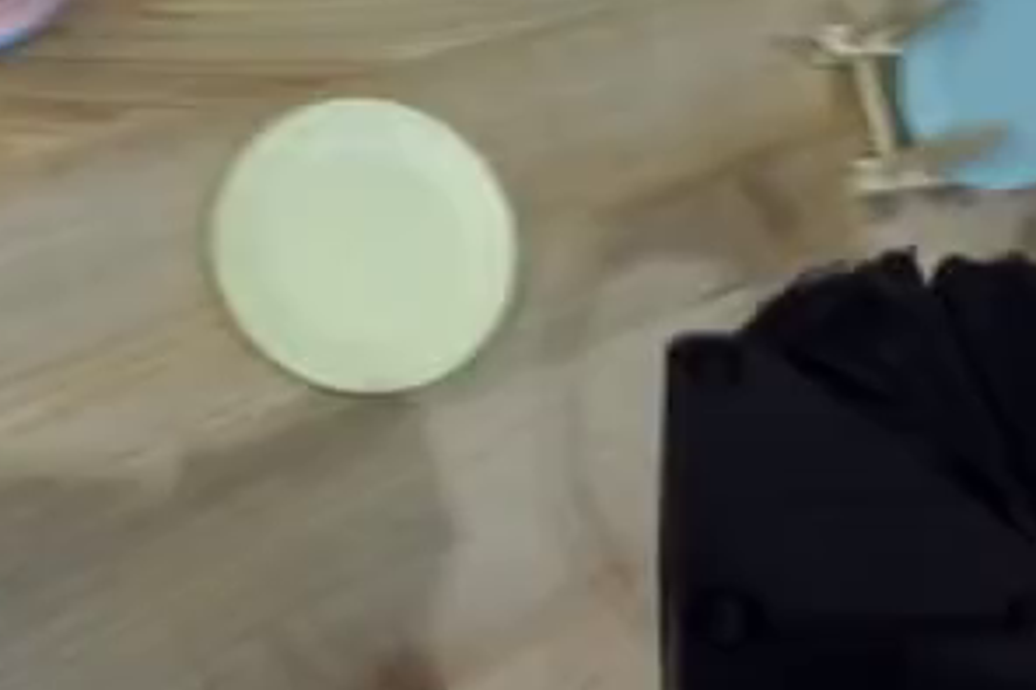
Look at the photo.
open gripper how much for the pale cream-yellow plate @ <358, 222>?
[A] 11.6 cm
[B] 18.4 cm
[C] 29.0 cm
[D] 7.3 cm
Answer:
A
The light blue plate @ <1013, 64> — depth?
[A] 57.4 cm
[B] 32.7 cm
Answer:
A
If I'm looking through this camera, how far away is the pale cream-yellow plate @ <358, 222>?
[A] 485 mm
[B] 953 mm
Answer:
A
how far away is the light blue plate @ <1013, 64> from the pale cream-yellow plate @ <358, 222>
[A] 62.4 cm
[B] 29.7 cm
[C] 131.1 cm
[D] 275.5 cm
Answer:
B
